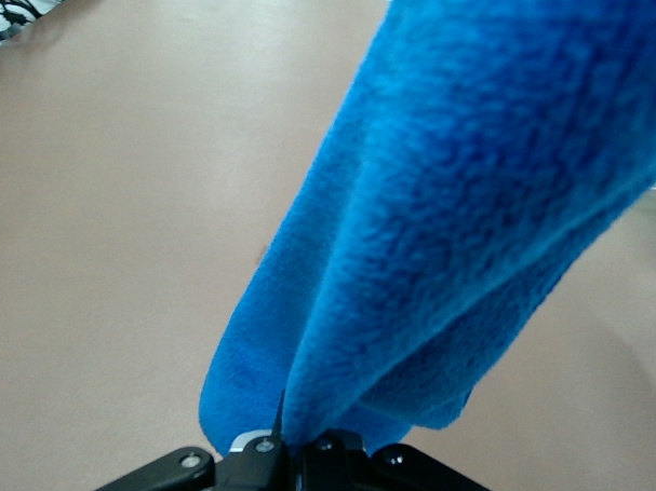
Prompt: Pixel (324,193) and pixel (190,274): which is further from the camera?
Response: Pixel (190,274).

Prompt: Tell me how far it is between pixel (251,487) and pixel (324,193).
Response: 72mm.

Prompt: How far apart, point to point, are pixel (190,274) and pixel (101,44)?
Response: 551mm.

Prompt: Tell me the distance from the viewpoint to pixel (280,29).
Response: 924mm.

